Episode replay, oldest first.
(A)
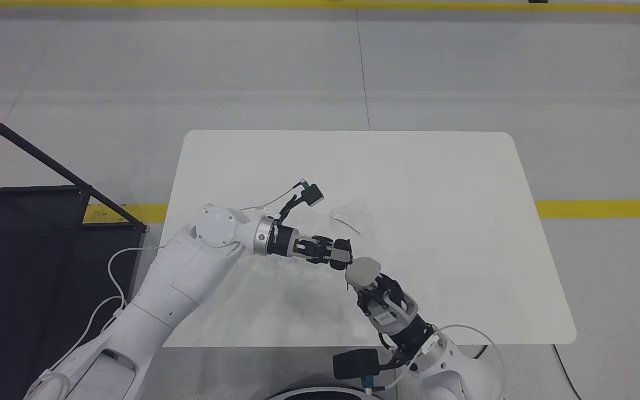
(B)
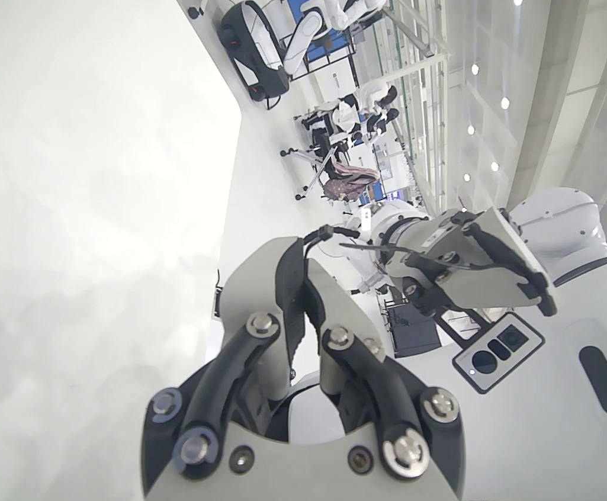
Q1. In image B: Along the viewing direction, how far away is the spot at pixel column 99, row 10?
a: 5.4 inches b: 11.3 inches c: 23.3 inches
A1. b

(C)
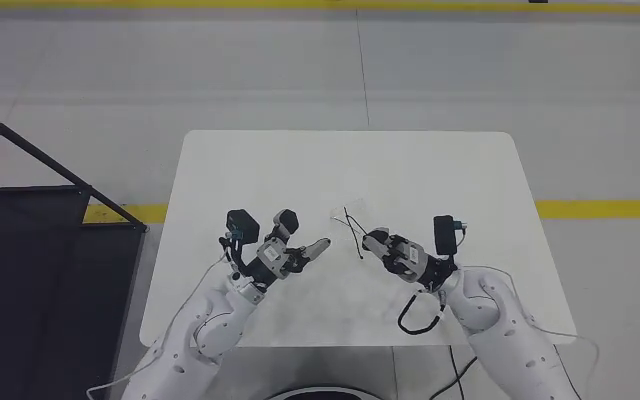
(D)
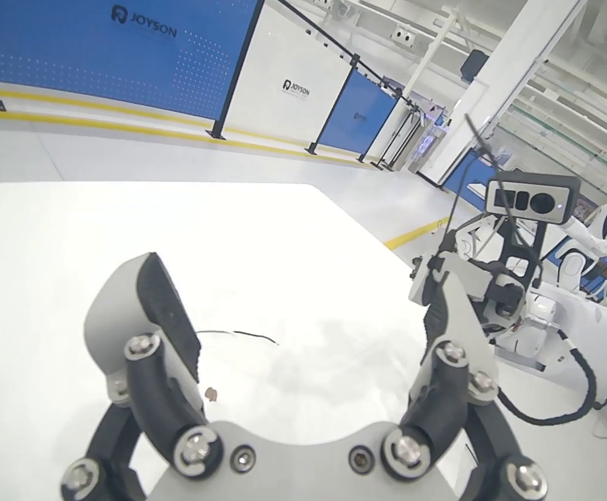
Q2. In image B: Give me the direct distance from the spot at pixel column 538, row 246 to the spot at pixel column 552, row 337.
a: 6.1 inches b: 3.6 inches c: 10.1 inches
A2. a

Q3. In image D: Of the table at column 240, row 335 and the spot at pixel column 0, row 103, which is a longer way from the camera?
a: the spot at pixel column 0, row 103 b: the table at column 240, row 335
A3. a

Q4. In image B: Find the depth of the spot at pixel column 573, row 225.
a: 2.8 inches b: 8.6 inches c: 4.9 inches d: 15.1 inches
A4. d

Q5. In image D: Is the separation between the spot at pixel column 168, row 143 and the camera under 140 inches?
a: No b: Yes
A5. b

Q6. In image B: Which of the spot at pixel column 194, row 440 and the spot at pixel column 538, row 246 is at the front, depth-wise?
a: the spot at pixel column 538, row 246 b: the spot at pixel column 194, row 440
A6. b

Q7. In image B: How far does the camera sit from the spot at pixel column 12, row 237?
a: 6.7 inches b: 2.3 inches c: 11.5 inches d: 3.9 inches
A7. a

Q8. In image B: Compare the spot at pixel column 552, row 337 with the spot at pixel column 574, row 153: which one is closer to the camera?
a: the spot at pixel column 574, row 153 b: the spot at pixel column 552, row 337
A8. b

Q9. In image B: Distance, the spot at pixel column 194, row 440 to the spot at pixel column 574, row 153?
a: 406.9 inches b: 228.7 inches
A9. b

